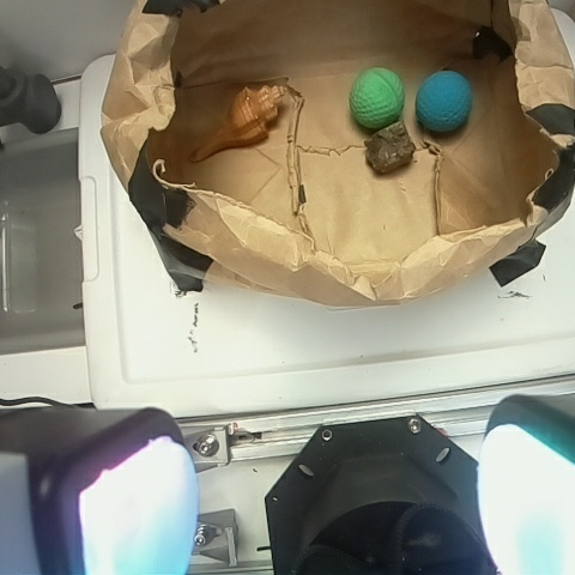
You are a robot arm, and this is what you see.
Q: I'm about to grab the green ball at pixel <376, 97>. How wide is it? I need it in cm. Tell me briefly.
A: About 4 centimeters, judging by the image.
Q: Quick one: is the smooth teal-blue ball at pixel <446, 101> under 6 centimeters wide? True or false?
A: true
Q: If I drew a straight line from the orange-brown conch shell at pixel <244, 117> to the white tray at pixel <356, 347>, how long would it be? I need it in cm. Tell me briefly.
A: Close to 19 centimeters.
